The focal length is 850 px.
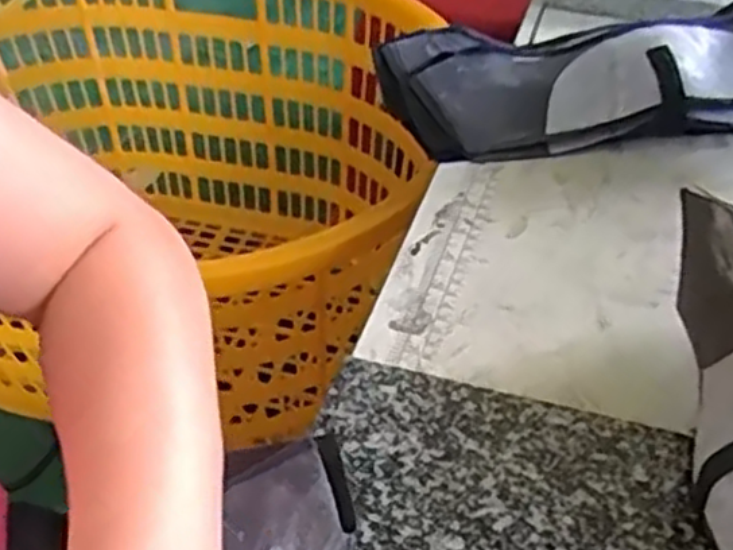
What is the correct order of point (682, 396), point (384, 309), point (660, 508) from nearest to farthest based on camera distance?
1. point (660, 508)
2. point (682, 396)
3. point (384, 309)

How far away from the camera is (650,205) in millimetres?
544

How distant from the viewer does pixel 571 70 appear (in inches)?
22.95

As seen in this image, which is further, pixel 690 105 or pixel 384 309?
pixel 690 105

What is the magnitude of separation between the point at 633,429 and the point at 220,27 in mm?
723

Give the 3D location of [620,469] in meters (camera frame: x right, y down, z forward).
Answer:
(0.116, 0.089, 0.375)

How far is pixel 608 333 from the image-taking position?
463 mm

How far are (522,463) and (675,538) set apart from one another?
7.3cm

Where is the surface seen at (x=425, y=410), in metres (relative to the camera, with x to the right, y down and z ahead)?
(0.029, 0.066, 0.405)

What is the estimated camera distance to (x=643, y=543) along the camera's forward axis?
34.6 cm

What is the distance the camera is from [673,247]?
0.507m

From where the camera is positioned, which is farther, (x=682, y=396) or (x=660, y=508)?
(x=682, y=396)

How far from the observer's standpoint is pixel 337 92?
0.951 meters

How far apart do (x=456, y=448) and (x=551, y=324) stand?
111 millimetres

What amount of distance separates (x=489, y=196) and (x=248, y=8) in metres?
0.498

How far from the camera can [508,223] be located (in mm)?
533

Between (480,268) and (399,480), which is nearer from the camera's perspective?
(399,480)

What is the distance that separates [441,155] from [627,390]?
9.05 inches

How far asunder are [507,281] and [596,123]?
140 millimetres

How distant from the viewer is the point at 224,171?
3.466 feet

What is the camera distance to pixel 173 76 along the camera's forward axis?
39.54 inches

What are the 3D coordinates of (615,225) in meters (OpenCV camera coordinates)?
(0.154, -0.029, 0.528)

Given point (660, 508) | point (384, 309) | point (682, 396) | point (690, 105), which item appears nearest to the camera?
point (660, 508)
